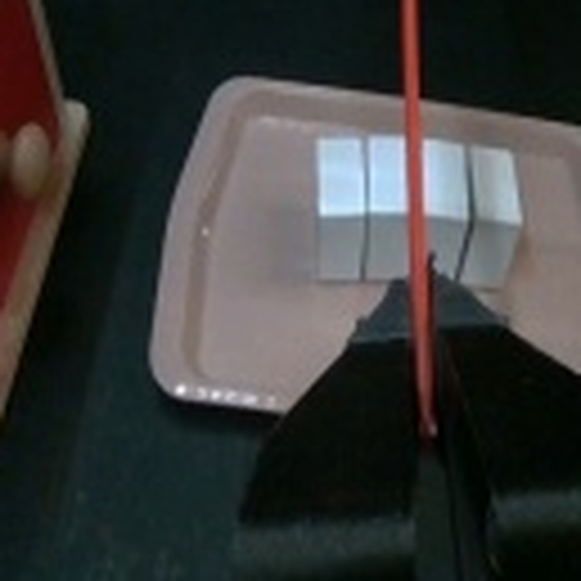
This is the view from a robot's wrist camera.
what is distance of the pink tray located at [231, 295] to the camera
Use millimetres. A rough figure will do. Leave out the unit.
320
How far from the camera would you say the spot at pixel [83, 164] is, in millimetres? A rough figure will do. Leave out the unit.
358
How far is the spot at pixel [515, 65] from me, looking through this camera, in millimetres? A rough figure will do. Leave out the unit.
389
